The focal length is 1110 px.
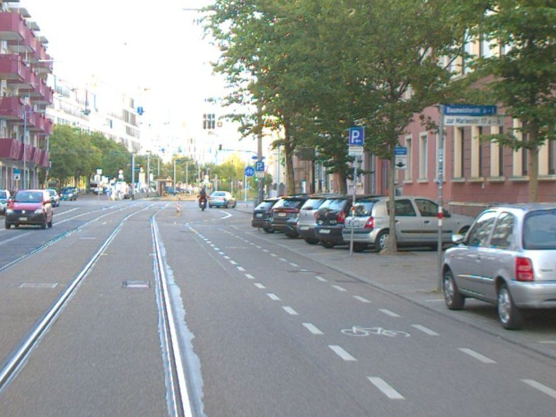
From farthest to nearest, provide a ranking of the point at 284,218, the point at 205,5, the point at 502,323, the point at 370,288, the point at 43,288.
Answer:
the point at 205,5 → the point at 284,218 → the point at 370,288 → the point at 43,288 → the point at 502,323

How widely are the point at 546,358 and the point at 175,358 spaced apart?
368 cm

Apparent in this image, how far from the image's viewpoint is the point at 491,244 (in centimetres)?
1453

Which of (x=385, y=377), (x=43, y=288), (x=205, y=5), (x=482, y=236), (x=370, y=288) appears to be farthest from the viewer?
(x=205, y=5)

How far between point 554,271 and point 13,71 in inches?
2597

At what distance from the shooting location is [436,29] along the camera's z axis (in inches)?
1060

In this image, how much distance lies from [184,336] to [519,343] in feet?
12.0

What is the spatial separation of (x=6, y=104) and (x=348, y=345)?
66.5 meters

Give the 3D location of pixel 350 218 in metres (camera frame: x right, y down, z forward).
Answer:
(1.92, 0.24, 29.76)

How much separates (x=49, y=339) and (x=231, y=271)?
10.2 metres

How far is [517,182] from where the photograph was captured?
33.6m

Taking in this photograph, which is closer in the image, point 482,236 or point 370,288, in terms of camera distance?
point 482,236

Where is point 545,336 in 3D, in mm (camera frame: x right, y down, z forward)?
(2943, 1352, 12646)

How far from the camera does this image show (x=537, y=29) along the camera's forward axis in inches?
699

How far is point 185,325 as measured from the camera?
12.7 m

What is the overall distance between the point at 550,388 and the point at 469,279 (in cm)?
589

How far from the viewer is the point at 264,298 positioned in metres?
16.5

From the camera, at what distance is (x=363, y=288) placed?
1905 centimetres

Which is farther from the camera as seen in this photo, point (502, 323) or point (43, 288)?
point (43, 288)

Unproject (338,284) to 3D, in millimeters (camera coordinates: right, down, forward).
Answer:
(1049, 1269, 19706)

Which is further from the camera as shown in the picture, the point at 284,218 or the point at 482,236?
the point at 284,218

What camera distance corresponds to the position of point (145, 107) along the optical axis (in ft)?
202

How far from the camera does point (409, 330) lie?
13060mm
